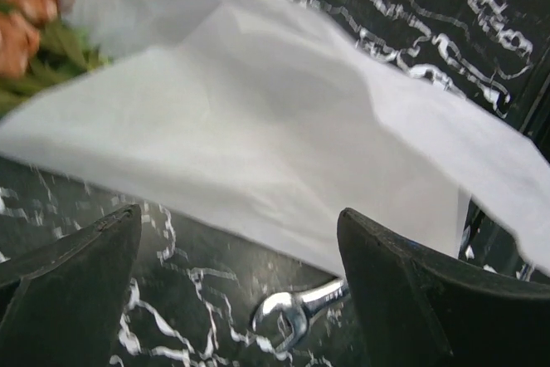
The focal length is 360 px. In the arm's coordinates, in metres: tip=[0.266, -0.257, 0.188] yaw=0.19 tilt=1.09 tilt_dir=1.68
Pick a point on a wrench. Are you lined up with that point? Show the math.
Wrench: at (299, 305)
Going straight down, the gripper lands at: (209, 229)
Offset right in the image ≈ 0.080 m
Offset up in the image ≈ -0.063 m
Image right, in the arm's axes = (cos(yaw), sin(yaw)) = (cos(0.19), sin(0.19)) = (0.982, 0.189)
Image up, in the arm's axes = (-sin(yaw), cos(yaw)) = (-0.189, 0.982)
Move = offset right · image right + offset up · image up = 0.080 · (0.982, 0.189) + (-0.063) · (-0.189, 0.982) = (0.090, -0.047) m
Target = tip + move = (0.266, -0.257) + (0.090, -0.047) = (0.356, -0.304) m
Distance to move = √(0.090² + (-0.047)²) = 0.102 m
Lined up (within 0.02 m)? 0.102 ≥ 0.02, so no
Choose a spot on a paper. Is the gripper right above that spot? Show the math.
Paper: at (243, 122)
Going straight down, the gripper lands at: (209, 229)
Offset right in the image ≈ 0.026 m
Offset up in the image ≈ 0.091 m
Image right, in the arm's axes = (cos(yaw), sin(yaw)) = (cos(0.19), sin(0.19)) = (0.982, 0.189)
Image up, in the arm's axes = (-sin(yaw), cos(yaw)) = (-0.189, 0.982)
Move = offset right · image right + offset up · image up = 0.026 · (0.982, 0.189) + 0.091 · (-0.189, 0.982) = (0.008, 0.094) m
Target = tip + move = (0.266, -0.257) + (0.008, 0.094) = (0.274, -0.163) m
Distance to move = √(0.008² + 0.094²) = 0.094 m
Lined up (within 0.02 m)? 0.094 ≥ 0.02, so no
